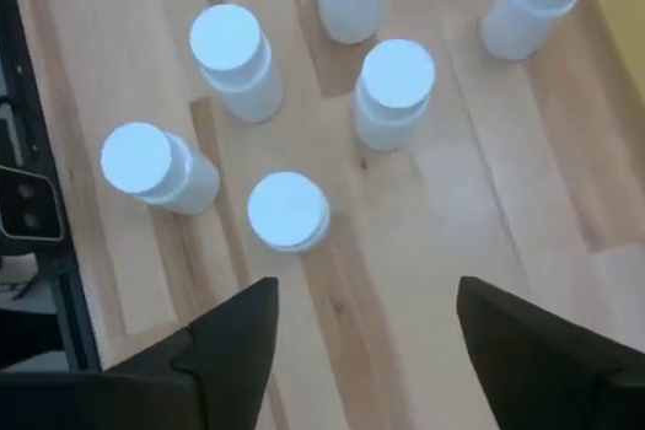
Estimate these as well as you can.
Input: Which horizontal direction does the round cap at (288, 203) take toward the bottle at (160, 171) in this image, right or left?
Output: left
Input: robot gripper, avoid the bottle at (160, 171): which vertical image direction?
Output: down
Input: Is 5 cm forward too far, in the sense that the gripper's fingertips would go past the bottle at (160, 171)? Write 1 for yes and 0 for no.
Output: 0
